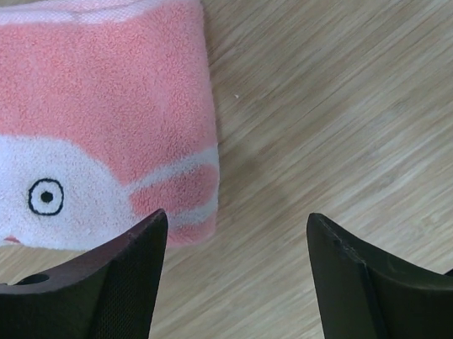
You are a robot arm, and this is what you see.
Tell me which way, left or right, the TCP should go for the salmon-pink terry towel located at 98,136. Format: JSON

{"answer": "left"}

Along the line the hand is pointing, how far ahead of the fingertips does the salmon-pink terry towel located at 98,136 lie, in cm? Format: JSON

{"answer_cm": 4.0}

